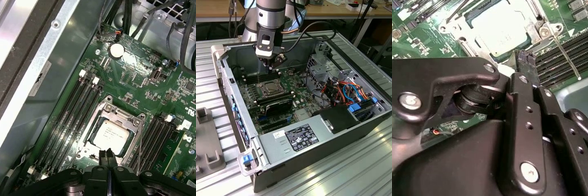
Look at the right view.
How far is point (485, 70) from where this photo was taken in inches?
4.56

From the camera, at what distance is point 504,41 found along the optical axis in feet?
0.701

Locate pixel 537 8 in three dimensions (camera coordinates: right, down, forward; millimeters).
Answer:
(41, -78, 195)

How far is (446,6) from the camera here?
208 mm

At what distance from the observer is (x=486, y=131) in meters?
0.085

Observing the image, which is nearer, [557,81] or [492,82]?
[492,82]

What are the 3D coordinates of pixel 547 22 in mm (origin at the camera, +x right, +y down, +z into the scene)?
(52, -68, 202)

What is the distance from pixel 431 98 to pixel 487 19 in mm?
143

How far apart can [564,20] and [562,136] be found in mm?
145

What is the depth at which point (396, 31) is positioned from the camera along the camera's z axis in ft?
0.745

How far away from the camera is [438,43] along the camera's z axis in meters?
0.231

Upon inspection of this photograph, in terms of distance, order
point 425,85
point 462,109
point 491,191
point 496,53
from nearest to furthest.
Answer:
point 491,191 → point 425,85 → point 462,109 → point 496,53

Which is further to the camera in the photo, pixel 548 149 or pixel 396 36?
pixel 396 36

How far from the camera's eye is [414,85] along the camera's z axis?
82 mm

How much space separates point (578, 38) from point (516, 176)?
0.184 meters

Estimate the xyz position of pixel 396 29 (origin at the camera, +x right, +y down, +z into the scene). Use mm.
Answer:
(-91, -67, 228)

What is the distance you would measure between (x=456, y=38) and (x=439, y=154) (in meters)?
0.169

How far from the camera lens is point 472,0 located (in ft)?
0.662

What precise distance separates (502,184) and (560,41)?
0.182 m

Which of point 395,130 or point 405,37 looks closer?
point 395,130

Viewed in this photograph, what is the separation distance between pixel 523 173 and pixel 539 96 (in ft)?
0.222

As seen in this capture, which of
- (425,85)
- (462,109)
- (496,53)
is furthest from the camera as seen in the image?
(496,53)

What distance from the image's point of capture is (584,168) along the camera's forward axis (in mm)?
79
